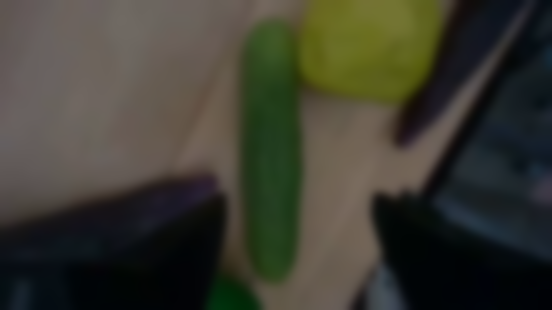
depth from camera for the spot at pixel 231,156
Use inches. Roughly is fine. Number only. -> 8
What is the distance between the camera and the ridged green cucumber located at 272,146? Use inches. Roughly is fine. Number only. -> 6
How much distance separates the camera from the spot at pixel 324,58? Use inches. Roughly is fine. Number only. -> 5
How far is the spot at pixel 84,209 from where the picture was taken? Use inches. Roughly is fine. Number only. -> 6
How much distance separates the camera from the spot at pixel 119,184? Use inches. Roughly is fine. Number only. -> 7
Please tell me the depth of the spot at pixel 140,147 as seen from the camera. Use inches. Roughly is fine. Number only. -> 7
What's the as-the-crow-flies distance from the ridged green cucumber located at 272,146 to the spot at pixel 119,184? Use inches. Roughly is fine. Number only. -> 4
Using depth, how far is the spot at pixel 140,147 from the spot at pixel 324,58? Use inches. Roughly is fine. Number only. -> 5
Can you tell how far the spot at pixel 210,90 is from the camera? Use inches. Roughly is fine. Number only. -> 7
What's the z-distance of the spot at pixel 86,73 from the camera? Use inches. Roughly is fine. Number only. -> 6
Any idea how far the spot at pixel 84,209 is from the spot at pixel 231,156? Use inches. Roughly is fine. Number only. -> 4
